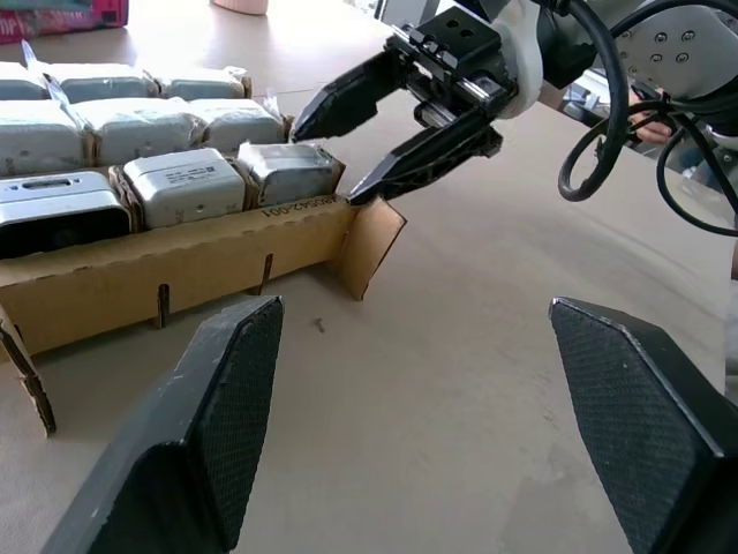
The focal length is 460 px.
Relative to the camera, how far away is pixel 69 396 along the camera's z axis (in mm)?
140

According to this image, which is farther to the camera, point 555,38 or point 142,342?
point 555,38

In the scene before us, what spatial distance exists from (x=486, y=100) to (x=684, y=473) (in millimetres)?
191

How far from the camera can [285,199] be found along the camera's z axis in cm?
20.5

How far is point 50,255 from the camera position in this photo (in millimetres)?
141

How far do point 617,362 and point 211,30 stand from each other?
500 millimetres

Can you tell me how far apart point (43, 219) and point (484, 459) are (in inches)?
6.70

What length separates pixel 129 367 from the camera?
0.505 feet

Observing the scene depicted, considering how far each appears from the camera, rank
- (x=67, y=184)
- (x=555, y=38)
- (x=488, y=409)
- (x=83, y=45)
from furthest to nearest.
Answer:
(x=83, y=45), (x=555, y=38), (x=488, y=409), (x=67, y=184)

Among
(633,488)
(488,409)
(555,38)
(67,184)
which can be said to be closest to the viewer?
(633,488)

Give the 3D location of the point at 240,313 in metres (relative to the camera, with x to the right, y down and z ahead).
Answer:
(-0.025, 0.006, 0.085)

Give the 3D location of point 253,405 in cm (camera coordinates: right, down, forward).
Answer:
(-2.1, 2.2, 8.0)

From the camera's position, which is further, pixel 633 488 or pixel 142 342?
pixel 142 342

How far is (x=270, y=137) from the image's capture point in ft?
0.77

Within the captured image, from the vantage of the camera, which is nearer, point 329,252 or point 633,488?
point 633,488

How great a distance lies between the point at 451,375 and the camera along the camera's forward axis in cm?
20.0

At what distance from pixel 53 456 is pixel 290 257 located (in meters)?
0.11

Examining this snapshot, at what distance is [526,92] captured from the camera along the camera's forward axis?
0.23m

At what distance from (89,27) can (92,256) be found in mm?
321

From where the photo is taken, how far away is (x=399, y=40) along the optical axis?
0.24m

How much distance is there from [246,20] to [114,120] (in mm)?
400

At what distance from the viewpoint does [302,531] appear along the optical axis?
13.1cm

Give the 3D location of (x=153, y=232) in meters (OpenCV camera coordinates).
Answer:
(-0.079, -0.017, 0.164)
